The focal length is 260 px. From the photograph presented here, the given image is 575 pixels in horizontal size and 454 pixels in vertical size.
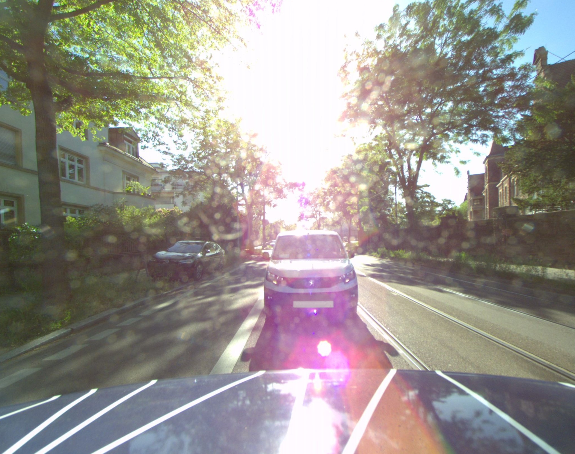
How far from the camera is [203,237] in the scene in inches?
1105

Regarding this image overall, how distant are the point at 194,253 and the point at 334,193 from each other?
136 ft

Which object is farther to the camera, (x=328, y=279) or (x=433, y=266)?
(x=433, y=266)

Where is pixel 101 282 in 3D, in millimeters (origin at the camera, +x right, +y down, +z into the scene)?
(-5613, 1705, 8176)

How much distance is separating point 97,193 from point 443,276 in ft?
70.1

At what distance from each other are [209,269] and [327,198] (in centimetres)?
3892

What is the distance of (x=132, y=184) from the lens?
67.3 feet

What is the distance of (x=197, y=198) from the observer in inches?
1379

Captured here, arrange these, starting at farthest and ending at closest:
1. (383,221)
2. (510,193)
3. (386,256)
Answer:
(383,221) → (510,193) → (386,256)

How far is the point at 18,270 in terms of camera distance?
816 cm

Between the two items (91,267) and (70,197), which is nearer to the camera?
(91,267)

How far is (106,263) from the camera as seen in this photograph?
11644 millimetres

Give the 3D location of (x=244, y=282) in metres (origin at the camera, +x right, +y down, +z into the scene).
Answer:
(-1.67, 2.27, 10.34)

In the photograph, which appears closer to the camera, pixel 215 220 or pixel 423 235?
pixel 423 235

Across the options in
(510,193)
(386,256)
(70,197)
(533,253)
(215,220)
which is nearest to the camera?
(533,253)

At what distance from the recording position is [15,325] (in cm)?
486

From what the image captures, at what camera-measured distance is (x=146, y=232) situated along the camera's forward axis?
51.3 feet

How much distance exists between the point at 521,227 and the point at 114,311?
15.6m

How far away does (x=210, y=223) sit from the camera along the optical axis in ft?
90.8

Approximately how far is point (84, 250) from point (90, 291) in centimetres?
511

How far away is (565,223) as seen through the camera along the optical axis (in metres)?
8.96

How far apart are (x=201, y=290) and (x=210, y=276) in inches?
144

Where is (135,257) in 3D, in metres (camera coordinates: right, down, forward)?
(-7.62, 1.57, 13.54)
